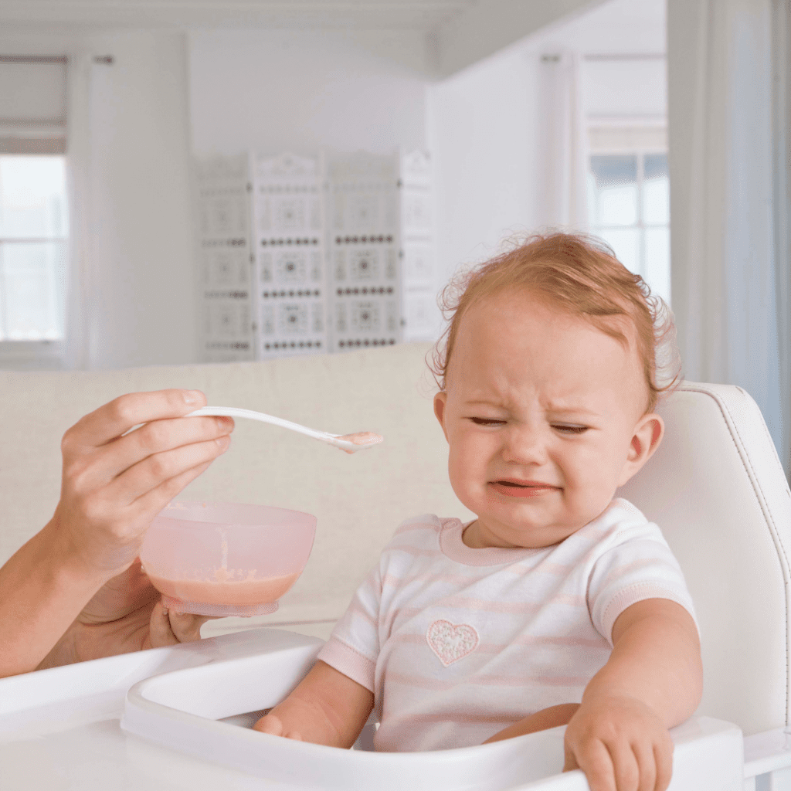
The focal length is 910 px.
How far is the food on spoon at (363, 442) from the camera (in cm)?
83.9
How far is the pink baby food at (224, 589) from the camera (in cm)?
86.6
